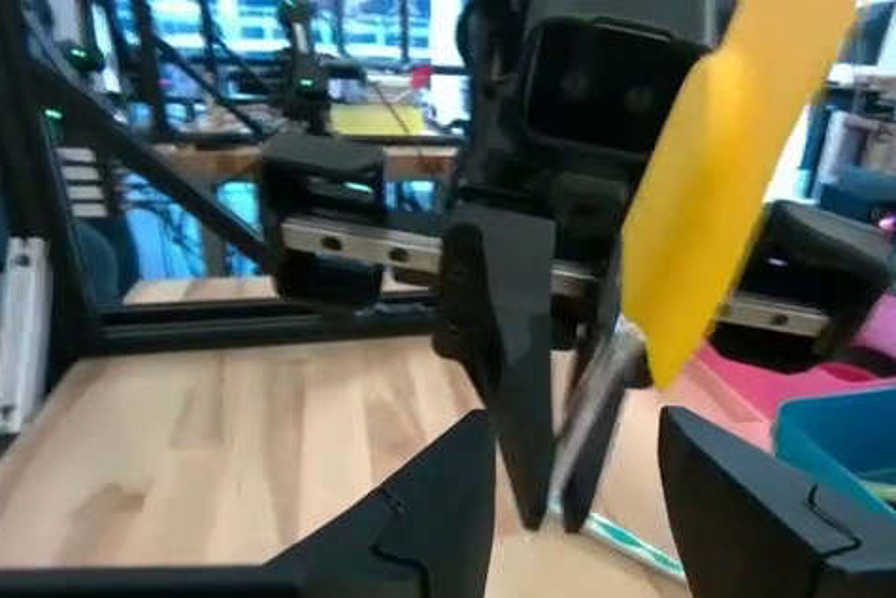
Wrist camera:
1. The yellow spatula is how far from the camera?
6.5 cm.
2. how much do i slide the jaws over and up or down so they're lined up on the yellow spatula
Right by 1.3 cm and up by 5.8 cm.
